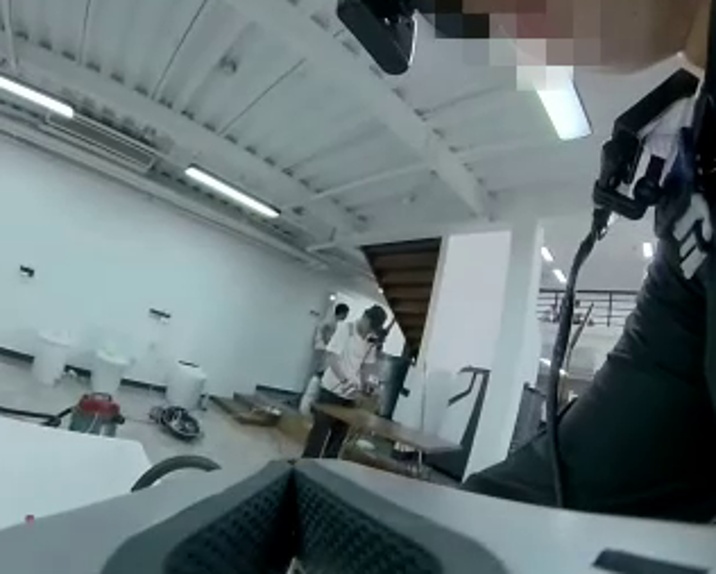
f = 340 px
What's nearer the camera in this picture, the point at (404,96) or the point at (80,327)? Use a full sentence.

For the point at (404,96) versus the point at (80,327), closer to the camera is the point at (404,96).

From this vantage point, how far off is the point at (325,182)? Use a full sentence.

Looking through the camera, the point at (325,182) is about 12.5 ft away.

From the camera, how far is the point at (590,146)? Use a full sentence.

Relative to the camera, the point at (590,146) sits at a depth of 7.5 ft.

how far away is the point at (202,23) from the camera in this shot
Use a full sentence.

The point at (202,23) lies at roughly 6.0 ft from the camera.

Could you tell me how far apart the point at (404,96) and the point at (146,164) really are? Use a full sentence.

As the crow flies, the point at (404,96) to the point at (146,164) is 9.8 ft.

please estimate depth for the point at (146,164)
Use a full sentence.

The z-distance from the camera to the point at (146,164) is 11.1 ft.

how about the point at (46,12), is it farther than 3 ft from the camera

Yes.

